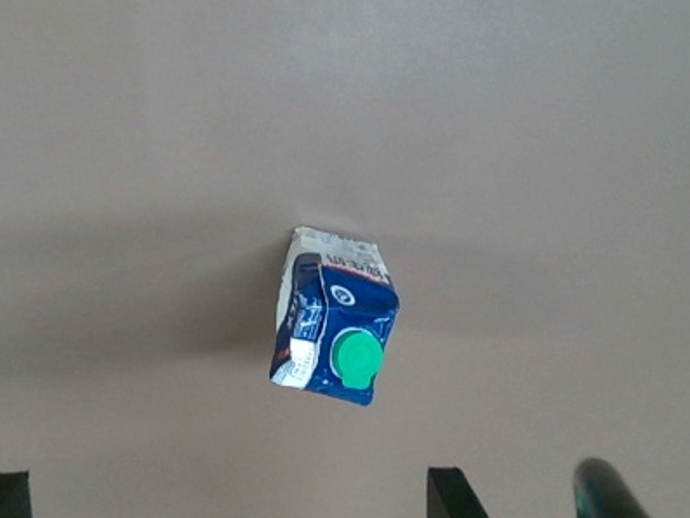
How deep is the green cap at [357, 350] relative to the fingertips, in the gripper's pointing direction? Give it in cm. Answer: It's 24.8 cm.
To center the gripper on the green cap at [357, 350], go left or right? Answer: Right, no doubt.
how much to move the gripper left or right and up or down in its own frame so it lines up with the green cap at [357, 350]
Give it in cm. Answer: It's 6.5 cm to the right and 4.0 cm down in the gripper's frame.
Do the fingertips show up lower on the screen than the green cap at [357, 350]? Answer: Yes.
